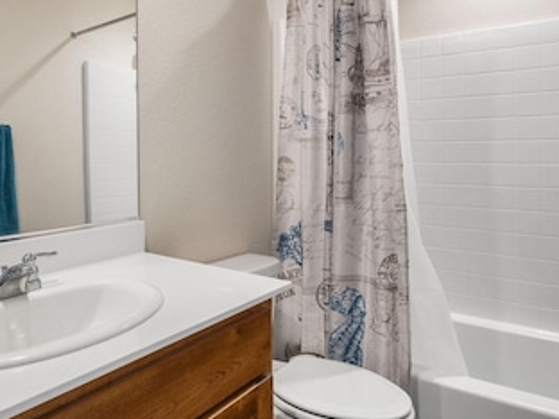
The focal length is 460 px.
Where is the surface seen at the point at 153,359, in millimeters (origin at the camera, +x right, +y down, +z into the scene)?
(-220, 254, 828)

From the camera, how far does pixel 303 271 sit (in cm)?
179

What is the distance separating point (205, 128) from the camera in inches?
64.3

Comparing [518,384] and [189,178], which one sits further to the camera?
[518,384]

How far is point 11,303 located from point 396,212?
120 centimetres

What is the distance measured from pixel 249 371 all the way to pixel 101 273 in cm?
47

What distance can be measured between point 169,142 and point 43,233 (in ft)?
1.58

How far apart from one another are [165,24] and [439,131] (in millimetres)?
1511

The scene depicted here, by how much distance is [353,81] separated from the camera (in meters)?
1.69

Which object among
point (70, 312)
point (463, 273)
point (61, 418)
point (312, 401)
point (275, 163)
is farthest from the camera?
point (463, 273)

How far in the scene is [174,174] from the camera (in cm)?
153

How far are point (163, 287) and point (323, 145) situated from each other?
0.88 meters

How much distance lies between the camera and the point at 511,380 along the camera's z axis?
87.2 inches

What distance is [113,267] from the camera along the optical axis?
4.18 feet

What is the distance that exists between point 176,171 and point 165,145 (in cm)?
9

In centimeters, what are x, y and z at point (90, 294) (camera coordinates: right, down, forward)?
(-45, 20, 111)

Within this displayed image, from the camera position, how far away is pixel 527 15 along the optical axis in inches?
84.7

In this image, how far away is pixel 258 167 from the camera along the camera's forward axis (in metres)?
1.91

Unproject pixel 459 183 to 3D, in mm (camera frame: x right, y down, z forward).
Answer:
(899, -140, 2343)

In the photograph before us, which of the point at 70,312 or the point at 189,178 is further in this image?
the point at 189,178

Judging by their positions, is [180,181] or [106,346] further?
[180,181]

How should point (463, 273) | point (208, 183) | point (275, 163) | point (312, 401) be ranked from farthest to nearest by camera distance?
point (463, 273)
point (275, 163)
point (208, 183)
point (312, 401)

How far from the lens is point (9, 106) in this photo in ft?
3.67
